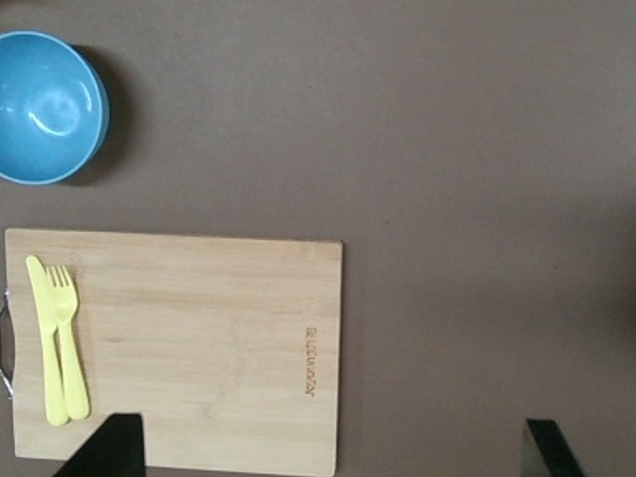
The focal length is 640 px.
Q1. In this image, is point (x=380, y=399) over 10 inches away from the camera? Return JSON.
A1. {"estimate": true}

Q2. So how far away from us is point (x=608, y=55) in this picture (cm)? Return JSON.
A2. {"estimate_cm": 56.2}

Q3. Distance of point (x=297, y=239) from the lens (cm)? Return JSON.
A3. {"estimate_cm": 62.6}

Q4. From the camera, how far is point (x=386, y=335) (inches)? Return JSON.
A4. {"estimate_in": 24.8}

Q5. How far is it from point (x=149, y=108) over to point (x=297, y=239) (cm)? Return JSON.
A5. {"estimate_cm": 18.8}

